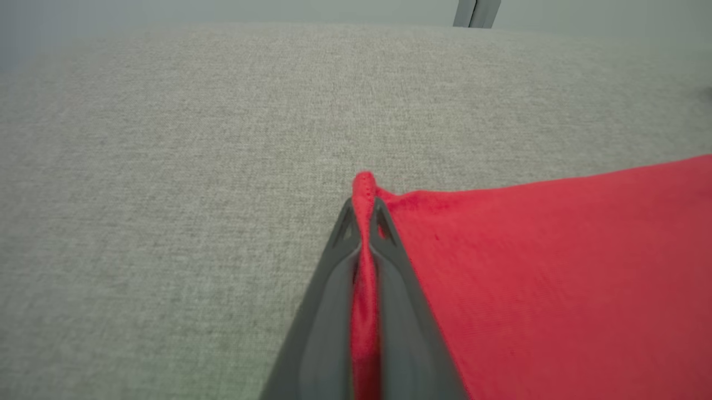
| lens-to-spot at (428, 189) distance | 112 millimeters. |
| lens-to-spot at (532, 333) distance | 78 millimeters. |
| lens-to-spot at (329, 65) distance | 172 millimeters. |
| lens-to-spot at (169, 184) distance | 113 millimeters. |
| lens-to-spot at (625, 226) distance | 99 millimeters. |
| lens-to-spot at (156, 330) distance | 81 millimeters. |
